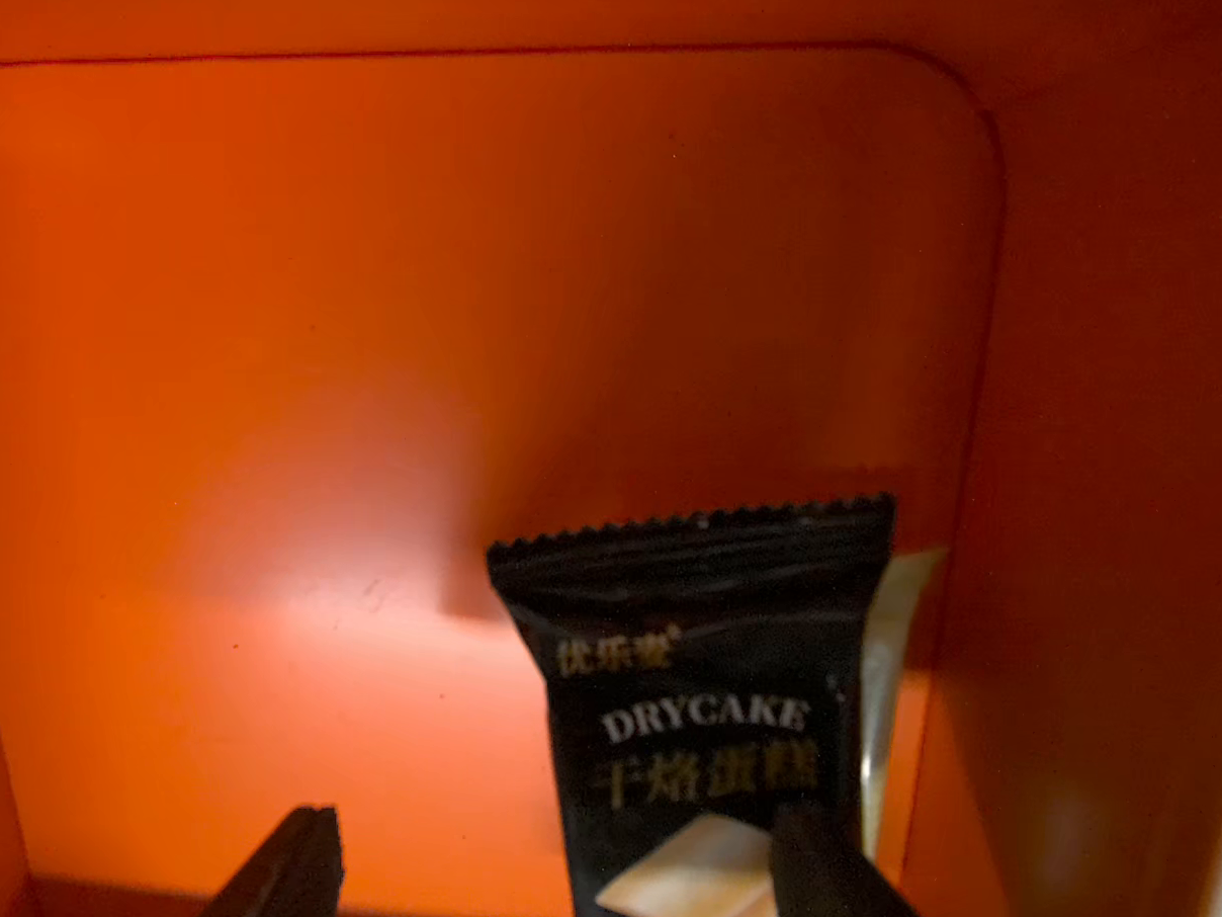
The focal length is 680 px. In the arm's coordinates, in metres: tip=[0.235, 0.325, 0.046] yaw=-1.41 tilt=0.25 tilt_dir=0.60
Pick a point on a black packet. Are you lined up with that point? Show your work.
Black packet: at (692, 624)
Spot straight below the gripper: (568, 722)
Offset right in the image ≈ 0.020 m
Offset up in the image ≈ 0.018 m
Image right, in the arm's axes = (cos(yaw), sin(yaw)) = (cos(-1.41), sin(-1.41)) = (0.160, -0.987)
Image up, in the arm's axes = (-sin(yaw), cos(yaw)) = (0.987, 0.160)
Move = offset right * image right + offset up * image up = 0.020 * (0.160, -0.987) + 0.018 * (0.987, 0.160) = (0.021, -0.017) m
New position = tip + move = (0.235, 0.325) + (0.021, -0.017) = (0.256, 0.308) m
Length of the move = sqrt(0.021^2 + (-0.017)^2) = 0.027 m
Lined up (within 0.02 m)? 0.027 >= 0.02, so no
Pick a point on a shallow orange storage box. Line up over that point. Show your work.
Shallow orange storage box: at (193, 237)
Spot straight below the gripper: (568, 722)
Offset right in the image ≈ -0.064 m
Offset up in the image ≈ 0.077 m
Image right, in the arm's axes = (cos(yaw), sin(yaw)) = (cos(-1.41), sin(-1.41)) = (0.160, -0.987)
Image up, in the arm's axes = (-sin(yaw), cos(yaw)) = (0.987, 0.160)
Move = offset right * image right + offset up * image up = -0.064 * (0.160, -0.987) + 0.077 * (0.987, 0.160) = (0.066, 0.075) m
New position = tip + move = (0.235, 0.325) + (0.066, 0.075) = (0.301, 0.400) m
Length of the move = sqrt(0.066^2 + 0.075^2) = 0.100 m
Lined up already (within 0.02 m)? 0.100 >= 0.02, so no
